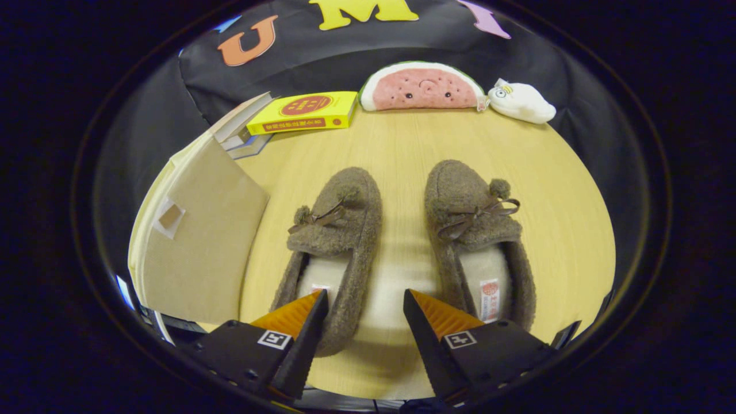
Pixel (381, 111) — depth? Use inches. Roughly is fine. 15
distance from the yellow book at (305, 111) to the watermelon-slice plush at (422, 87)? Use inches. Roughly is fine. 11
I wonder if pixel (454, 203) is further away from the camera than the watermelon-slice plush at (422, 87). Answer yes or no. no
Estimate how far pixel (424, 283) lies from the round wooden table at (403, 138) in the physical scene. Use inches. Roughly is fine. 11
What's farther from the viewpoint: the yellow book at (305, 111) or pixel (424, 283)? yellow book at (305, 111)
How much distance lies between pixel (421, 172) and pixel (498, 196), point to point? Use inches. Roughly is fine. 5
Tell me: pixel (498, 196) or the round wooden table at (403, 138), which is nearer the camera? pixel (498, 196)
